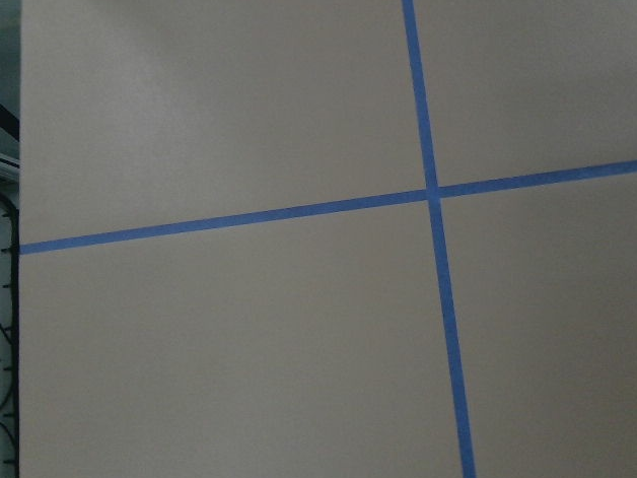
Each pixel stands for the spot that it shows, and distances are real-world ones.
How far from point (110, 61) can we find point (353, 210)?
29.4 centimetres

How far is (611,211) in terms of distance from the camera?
373 mm

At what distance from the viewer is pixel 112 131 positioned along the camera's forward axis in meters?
0.46

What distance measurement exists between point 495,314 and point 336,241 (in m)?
0.14

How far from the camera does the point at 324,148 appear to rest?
423 millimetres

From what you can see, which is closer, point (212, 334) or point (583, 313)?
point (583, 313)

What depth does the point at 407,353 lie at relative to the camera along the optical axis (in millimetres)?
387

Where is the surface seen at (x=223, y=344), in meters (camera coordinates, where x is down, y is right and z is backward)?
(0.094, -0.084, -0.416)

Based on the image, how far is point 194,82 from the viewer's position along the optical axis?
1.495 ft

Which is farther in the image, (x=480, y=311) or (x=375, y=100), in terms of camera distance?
(x=375, y=100)

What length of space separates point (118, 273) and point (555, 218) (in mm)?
388

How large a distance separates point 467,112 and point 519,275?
0.14 metres

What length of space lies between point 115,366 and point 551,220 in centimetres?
40.1

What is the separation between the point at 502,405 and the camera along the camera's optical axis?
14.55 inches

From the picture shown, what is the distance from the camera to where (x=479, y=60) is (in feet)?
1.34

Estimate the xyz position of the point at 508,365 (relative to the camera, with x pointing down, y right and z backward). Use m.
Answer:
(0.100, 0.150, -0.372)

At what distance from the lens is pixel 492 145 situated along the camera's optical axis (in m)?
0.40

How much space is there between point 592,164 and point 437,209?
0.417ft

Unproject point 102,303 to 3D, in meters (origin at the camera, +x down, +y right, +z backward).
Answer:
(0.061, -0.203, -0.442)

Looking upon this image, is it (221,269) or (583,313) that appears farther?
(221,269)

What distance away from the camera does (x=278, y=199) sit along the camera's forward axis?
0.42m
